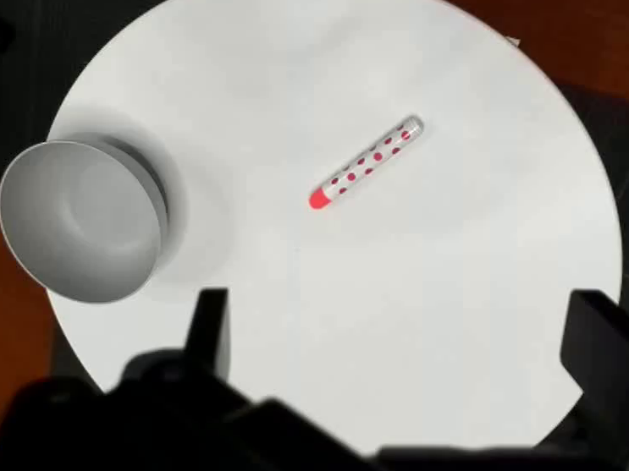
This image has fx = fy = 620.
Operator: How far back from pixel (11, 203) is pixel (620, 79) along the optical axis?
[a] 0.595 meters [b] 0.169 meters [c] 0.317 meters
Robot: a
